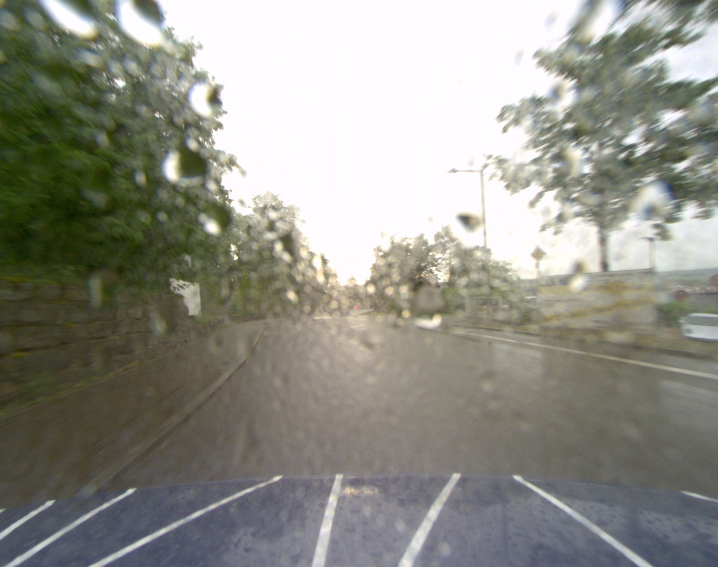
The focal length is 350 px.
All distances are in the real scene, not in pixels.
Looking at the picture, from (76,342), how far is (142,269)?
5.28 metres

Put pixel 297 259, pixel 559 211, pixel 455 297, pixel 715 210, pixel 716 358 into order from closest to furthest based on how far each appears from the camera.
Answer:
pixel 716 358, pixel 715 210, pixel 559 211, pixel 455 297, pixel 297 259

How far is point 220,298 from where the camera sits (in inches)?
2008

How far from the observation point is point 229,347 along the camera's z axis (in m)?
12.2

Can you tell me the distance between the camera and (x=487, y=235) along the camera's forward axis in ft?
58.5

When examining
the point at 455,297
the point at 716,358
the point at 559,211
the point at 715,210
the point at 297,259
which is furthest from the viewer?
the point at 297,259

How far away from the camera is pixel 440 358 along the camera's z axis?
29.2 ft

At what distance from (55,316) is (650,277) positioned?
46.0 ft

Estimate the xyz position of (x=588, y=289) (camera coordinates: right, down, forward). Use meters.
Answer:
(7.04, 0.23, 11.09)

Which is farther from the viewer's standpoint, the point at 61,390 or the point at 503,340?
the point at 503,340

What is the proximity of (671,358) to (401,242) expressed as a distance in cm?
7241

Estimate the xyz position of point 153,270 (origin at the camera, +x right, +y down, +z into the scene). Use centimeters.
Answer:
(-785, -47, 1277)

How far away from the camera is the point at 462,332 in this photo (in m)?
14.5

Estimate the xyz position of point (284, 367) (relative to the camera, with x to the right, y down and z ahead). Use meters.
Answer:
(-1.94, 2.17, 8.73)

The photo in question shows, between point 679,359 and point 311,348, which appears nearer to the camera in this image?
point 679,359

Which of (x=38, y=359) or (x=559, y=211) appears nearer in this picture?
(x=38, y=359)

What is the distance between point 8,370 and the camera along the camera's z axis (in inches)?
198

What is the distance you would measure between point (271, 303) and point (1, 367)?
47910 mm

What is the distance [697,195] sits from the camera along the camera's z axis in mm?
10490

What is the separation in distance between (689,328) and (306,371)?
21.3 meters

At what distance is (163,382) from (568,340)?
10.9m

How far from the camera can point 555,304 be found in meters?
12.1

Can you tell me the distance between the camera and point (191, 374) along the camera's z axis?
7.67m
